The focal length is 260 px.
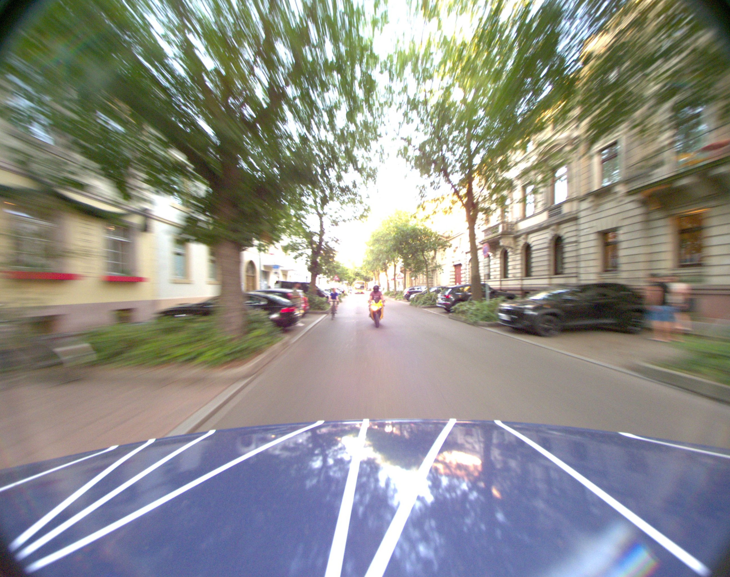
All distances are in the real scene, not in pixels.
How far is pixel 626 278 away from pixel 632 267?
0.50 m

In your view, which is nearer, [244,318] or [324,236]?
[244,318]

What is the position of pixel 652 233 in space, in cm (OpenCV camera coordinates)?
(1078, -217, 965)

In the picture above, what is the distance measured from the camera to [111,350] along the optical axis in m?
4.82

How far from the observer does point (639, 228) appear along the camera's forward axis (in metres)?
9.99

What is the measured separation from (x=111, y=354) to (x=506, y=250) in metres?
21.8

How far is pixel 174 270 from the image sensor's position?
12.3 metres

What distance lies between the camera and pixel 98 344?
209 inches

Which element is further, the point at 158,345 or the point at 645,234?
the point at 645,234

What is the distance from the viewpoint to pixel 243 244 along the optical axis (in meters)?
5.01

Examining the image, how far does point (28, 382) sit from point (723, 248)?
54.0ft

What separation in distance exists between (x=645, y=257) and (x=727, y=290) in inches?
97.9

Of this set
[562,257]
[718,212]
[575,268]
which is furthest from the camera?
[562,257]

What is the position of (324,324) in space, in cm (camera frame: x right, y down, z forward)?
(-202, 158, 1225)

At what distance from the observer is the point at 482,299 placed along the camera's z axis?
39.1ft

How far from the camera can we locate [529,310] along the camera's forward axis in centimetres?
766

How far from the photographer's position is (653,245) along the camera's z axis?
965cm

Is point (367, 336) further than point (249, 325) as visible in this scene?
Yes

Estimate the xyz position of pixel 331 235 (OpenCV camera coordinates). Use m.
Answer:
(-2.46, -3.86, 17.87)

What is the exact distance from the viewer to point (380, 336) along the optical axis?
8.85 metres

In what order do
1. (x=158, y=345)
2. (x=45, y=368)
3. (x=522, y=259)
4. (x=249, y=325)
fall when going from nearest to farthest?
(x=45, y=368) → (x=158, y=345) → (x=249, y=325) → (x=522, y=259)

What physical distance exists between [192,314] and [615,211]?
661 inches

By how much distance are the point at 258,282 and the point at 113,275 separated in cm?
1299
